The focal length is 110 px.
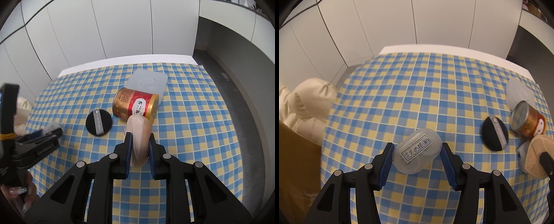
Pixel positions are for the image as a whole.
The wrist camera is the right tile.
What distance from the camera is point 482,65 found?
0.220 meters

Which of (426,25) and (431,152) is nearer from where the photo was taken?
(431,152)

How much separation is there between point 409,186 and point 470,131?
0.114 m

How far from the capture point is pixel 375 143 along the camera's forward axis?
14.8 centimetres

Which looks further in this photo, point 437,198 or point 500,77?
point 500,77

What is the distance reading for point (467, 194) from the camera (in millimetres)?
43

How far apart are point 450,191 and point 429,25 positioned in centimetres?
96.0

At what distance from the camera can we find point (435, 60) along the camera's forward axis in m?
0.232

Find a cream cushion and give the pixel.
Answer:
(311, 100)

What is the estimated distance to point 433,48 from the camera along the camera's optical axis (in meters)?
0.266

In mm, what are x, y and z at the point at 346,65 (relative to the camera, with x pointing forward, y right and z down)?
(1065, -860, -584)

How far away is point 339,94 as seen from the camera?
197 mm

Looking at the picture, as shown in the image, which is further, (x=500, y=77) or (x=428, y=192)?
(x=500, y=77)

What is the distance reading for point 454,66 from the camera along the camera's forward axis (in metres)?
0.219

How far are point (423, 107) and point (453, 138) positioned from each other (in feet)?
0.221

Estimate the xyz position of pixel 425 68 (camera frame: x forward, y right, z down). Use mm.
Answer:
(220, 19, -94)

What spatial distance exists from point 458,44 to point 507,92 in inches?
32.60

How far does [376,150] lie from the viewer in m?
0.143
